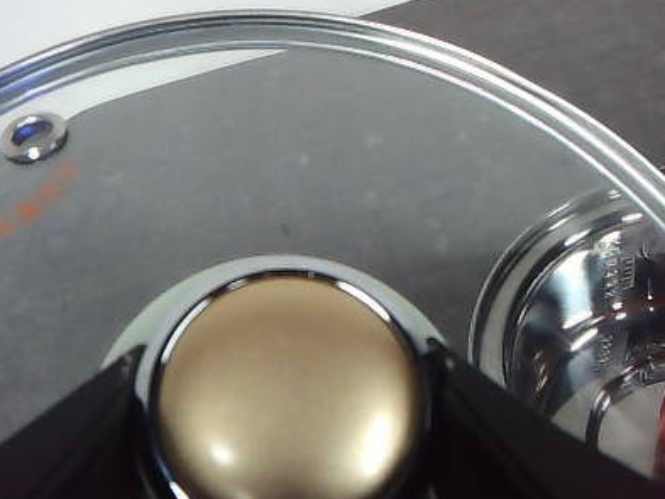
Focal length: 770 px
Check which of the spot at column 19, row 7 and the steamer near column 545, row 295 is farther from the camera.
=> The spot at column 19, row 7.
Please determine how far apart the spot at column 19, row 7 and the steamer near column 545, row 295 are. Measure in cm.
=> 60.1 cm.
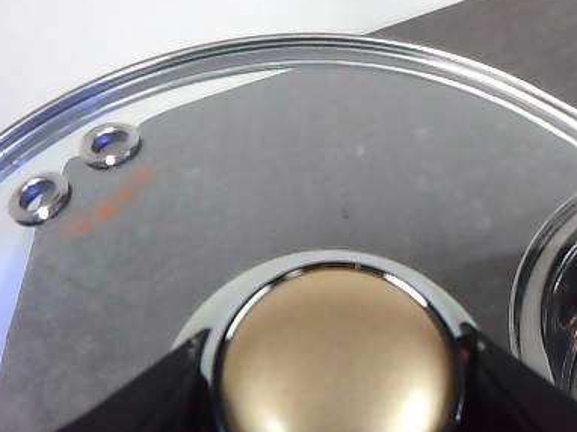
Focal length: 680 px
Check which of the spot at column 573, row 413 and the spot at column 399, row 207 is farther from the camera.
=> The spot at column 399, row 207.
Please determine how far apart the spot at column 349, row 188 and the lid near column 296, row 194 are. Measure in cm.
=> 5.4 cm.
